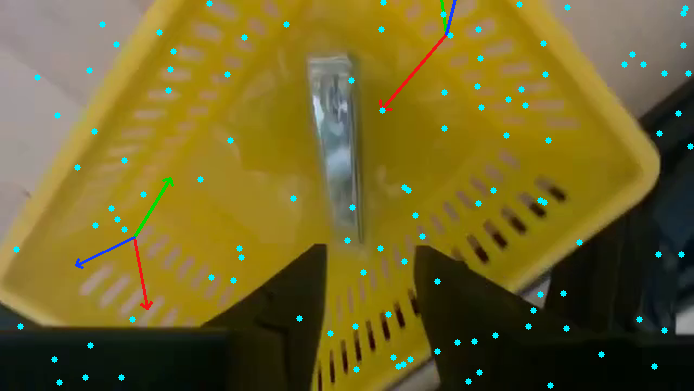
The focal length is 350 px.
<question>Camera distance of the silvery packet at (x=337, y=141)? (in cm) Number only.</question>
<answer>12.0</answer>
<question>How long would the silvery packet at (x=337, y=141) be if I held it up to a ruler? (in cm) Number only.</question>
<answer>6.8</answer>
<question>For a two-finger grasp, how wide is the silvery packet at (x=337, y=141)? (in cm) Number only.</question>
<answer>1.4</answer>
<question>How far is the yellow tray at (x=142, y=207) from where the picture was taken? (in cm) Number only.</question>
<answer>14.1</answer>
